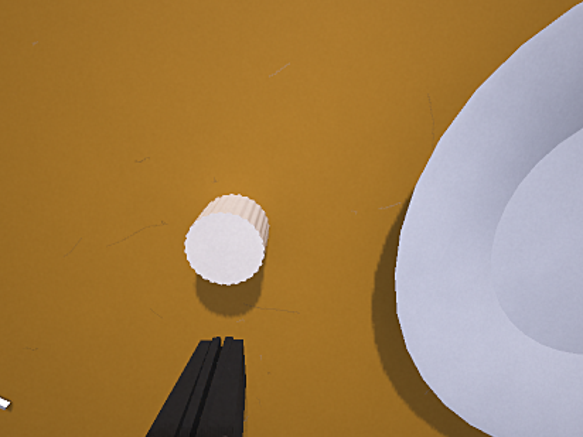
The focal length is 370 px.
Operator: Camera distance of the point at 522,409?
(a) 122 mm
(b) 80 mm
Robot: a
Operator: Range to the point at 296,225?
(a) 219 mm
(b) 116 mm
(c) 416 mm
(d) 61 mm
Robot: b
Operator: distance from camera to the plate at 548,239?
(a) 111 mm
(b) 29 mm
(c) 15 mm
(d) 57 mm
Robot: a
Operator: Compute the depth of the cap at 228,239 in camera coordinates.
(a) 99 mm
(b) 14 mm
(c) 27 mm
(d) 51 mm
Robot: a
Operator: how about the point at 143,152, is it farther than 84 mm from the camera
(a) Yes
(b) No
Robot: a
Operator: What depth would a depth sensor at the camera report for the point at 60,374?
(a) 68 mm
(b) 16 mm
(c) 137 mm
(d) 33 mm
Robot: c
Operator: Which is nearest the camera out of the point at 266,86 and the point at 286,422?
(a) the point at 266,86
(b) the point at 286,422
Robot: a
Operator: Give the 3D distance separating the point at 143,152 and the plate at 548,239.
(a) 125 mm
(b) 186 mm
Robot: a
